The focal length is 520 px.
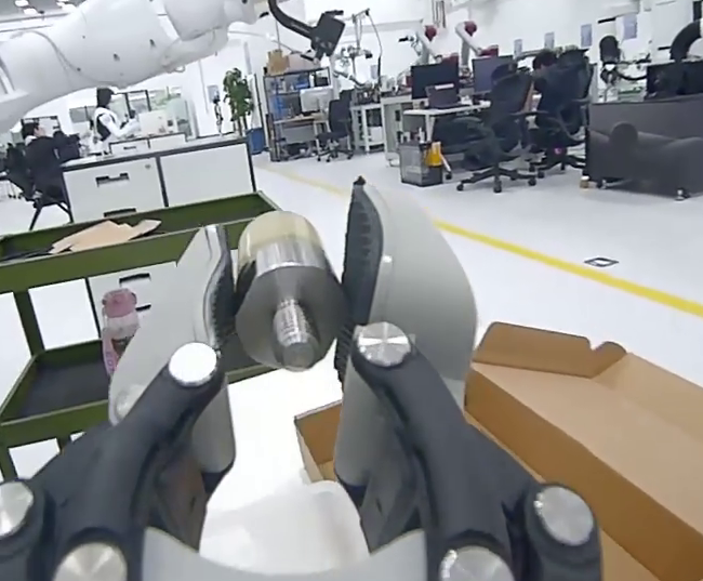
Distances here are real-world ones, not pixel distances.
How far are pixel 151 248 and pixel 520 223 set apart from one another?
264.9 centimetres

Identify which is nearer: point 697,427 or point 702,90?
point 697,427

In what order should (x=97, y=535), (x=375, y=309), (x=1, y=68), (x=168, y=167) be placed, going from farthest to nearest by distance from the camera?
(x=168, y=167)
(x=1, y=68)
(x=375, y=309)
(x=97, y=535)

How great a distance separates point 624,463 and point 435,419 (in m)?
0.440

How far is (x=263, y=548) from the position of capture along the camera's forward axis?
1.402ft

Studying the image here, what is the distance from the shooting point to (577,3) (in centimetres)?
539.3

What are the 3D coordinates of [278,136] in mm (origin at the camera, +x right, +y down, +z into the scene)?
(-894, -1775, 5783)

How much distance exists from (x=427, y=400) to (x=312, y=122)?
6.010 m

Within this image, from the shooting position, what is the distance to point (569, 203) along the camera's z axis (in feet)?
11.240

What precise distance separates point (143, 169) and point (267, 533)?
5.382 feet

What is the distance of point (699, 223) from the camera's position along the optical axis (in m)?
2.736

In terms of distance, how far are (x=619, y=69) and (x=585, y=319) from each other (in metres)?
2.959

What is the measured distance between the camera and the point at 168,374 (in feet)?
0.284

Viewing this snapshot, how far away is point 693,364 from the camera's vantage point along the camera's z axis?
1.652 m

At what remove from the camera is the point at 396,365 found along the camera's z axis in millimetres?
91

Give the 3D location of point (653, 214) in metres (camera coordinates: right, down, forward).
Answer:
(1.692, -0.430, 2.994)

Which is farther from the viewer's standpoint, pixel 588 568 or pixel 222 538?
pixel 222 538

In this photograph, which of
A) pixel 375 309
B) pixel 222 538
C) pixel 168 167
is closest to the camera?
pixel 375 309

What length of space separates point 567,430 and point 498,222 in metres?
2.872

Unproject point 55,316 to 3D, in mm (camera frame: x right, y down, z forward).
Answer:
(-1579, 142, 2624)

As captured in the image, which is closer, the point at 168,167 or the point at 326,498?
the point at 326,498

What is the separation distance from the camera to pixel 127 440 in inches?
3.00

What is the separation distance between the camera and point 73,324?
2524 millimetres
